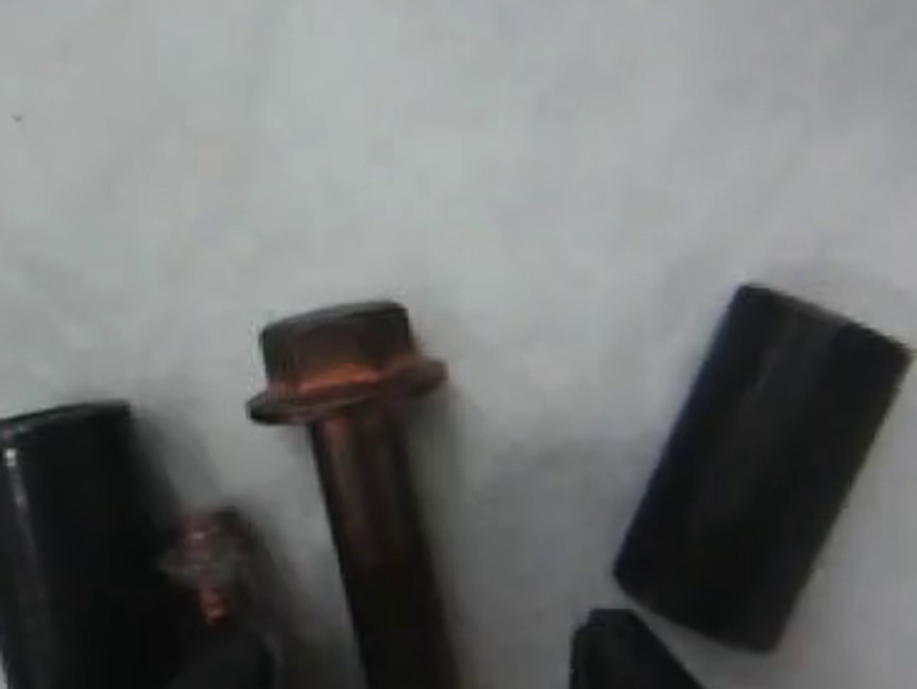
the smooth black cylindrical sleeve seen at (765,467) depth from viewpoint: 12 centimeters
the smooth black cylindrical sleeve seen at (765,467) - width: 2 centimeters
